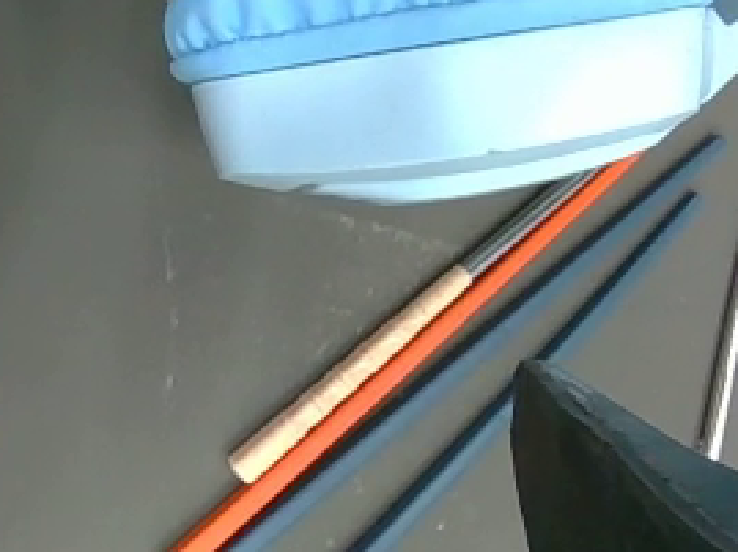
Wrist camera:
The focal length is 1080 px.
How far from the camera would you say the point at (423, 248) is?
The point at (423, 248) sits about 290 mm away.
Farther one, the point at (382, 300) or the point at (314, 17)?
The point at (382, 300) lies farther out.
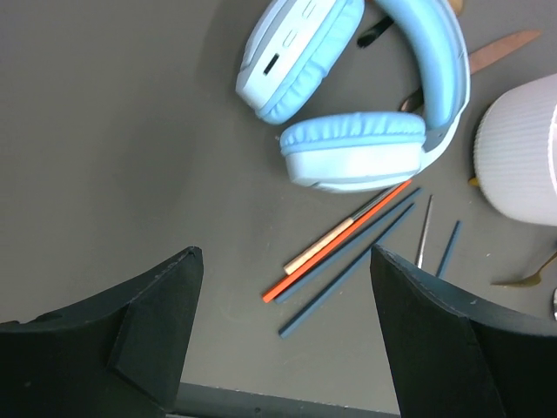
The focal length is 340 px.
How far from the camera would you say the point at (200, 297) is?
The point at (200, 297) sits about 289 mm away.
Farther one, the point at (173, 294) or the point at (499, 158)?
The point at (499, 158) lies farther out.
